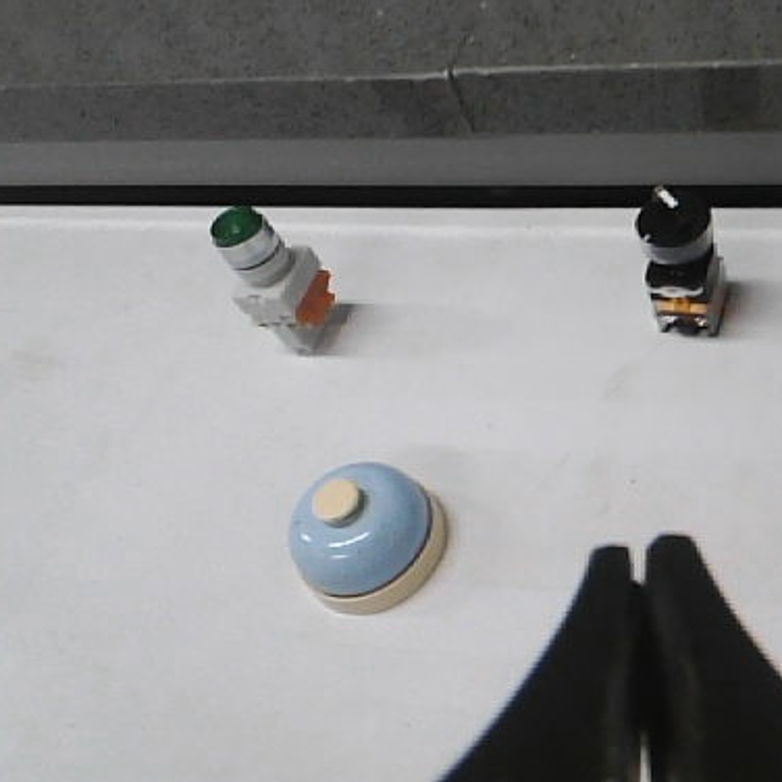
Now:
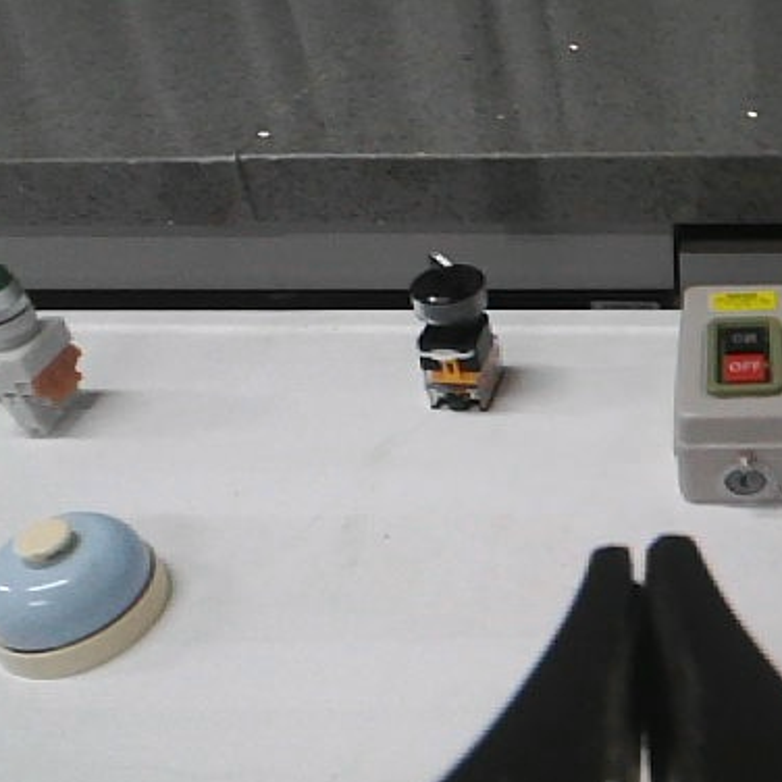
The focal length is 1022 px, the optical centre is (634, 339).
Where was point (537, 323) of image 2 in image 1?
[761, 226]
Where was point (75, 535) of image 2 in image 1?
[363, 494]
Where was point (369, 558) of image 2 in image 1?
[619, 504]
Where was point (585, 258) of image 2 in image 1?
out of view
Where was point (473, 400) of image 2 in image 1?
[702, 326]
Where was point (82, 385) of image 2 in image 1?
[334, 303]
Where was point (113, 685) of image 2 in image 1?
[411, 627]
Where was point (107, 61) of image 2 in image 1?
out of view
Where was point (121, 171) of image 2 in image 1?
[342, 88]
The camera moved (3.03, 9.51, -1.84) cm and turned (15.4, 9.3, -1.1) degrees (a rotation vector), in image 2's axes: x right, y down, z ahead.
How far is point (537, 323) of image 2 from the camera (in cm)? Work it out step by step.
In image 1: (761, 226)
Lens distortion: small
Without the rotation = (761, 226) rotated by (-15.4, -9.3, 1.1) degrees = (593, 504)
Shift in y = 504 - 323 = 181 px
Pixels from centre = 504 - 339 = 165 px
Depth = (focal length · move down - pixels from centre · move ahead) / shift = (1022 · 9.51 - 165 · (-1.84)) / 181 = (9719.22 - (-303.6)) / 181 = 10022.82 / 181 = 55.4 cm
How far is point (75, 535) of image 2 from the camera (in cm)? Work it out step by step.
In image 1: (363, 494)
Lens distortion: small
Without the rotation = (363, 494) rotated by (-15.4, -9.3, 1.1) degrees = (136, 807)
Shift in y = 807 - 535 = 272 px
Pixels from centre = 807 - 339 = 468 px
Depth = (focal length · move down - pixels from centre · move ahead) / shift = (1022 · 9.51 - 468 · (-1.84)) / 272 = (9719.22 - (-861.12)) / 272 = 10580.34 / 272 = 38.9 cm
